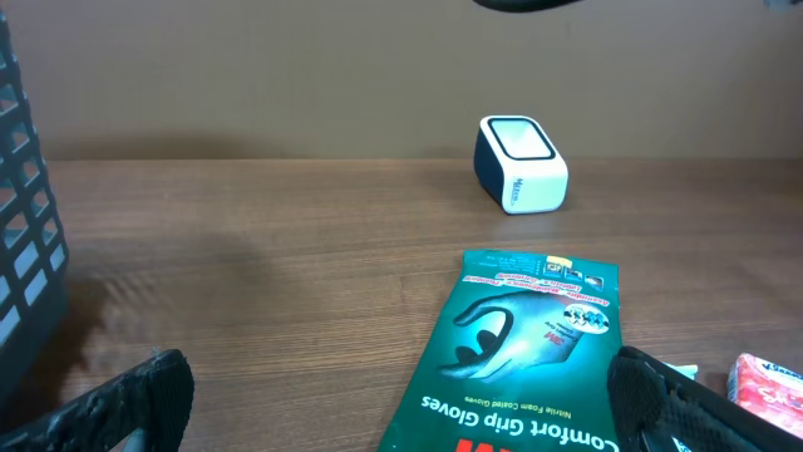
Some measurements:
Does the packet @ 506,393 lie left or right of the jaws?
right
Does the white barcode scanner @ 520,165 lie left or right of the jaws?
right
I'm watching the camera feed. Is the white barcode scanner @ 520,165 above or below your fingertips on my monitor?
Above
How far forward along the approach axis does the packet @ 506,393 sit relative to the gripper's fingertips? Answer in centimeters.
11.3
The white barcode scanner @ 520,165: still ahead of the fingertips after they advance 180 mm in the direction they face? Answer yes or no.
Yes
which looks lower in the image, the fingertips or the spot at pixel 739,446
The spot at pixel 739,446
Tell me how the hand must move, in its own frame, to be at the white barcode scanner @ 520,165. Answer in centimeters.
right: 13.6; down: 7.3; forward: 39.2
